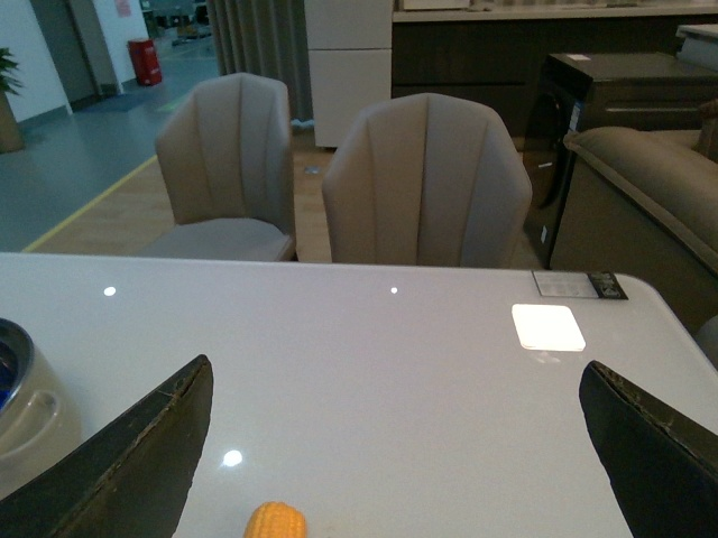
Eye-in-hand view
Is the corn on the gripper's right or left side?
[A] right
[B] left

B

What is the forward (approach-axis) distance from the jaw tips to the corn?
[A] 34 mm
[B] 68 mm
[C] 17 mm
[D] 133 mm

D

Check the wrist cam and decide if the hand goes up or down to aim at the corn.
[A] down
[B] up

A

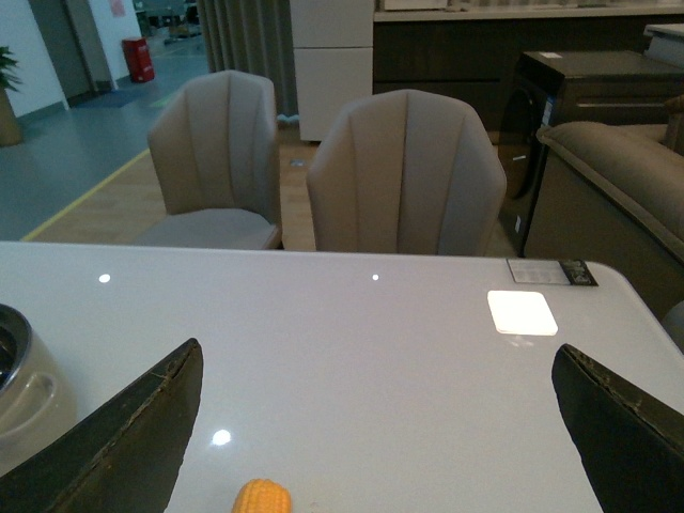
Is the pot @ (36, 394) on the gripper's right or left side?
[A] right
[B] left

B

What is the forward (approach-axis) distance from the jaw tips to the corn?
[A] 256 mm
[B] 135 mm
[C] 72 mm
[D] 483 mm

B

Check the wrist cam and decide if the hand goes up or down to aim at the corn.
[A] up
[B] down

B

